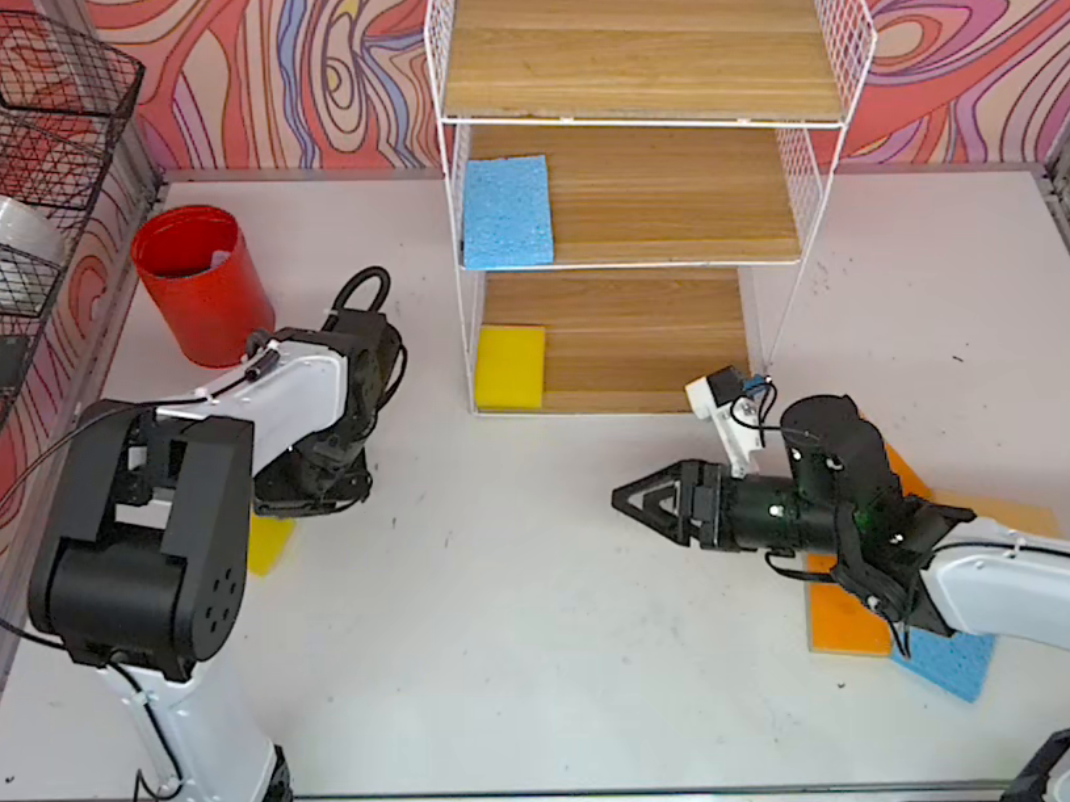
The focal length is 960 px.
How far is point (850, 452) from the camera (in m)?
0.659
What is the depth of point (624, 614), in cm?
87.7
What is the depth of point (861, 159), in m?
1.278
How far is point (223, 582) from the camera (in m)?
0.515
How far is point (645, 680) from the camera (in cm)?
84.5
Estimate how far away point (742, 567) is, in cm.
90.6
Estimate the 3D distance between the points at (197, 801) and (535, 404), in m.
0.470
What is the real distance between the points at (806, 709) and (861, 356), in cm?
38.7
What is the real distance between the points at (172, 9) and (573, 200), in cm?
55.2
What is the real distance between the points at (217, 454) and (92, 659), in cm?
12.8
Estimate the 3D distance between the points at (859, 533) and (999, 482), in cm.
37.4
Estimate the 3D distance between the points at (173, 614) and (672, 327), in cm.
67.9
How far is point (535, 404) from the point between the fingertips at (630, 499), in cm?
18.9
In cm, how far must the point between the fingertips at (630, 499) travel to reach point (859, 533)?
21.1
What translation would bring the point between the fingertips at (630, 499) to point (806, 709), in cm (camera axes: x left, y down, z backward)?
-15.0, 17.9, 0.3
